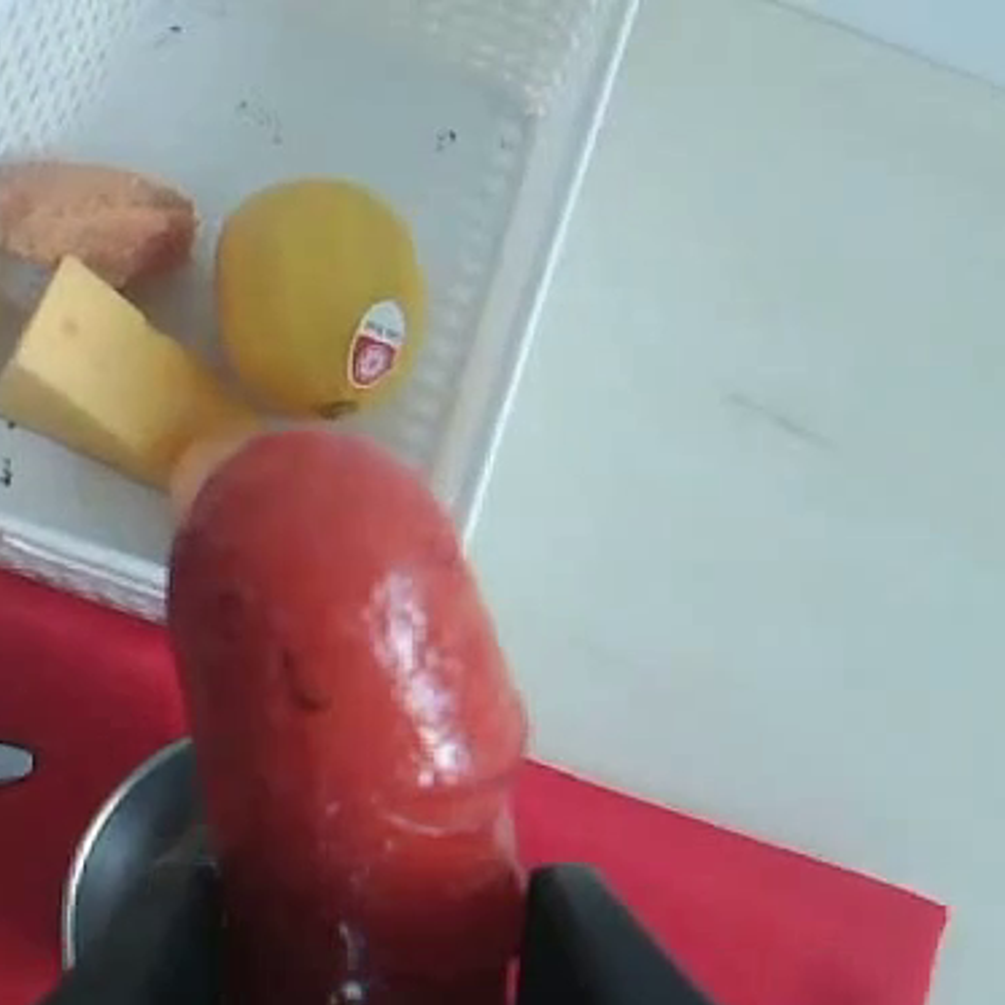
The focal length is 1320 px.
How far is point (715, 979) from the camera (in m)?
0.341
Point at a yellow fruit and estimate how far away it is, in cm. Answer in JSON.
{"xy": [319, 276], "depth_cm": 33.9}
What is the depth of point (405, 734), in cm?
10.0
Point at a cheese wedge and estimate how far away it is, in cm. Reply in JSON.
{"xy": [95, 378], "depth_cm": 33.9}
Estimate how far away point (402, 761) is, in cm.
10.0
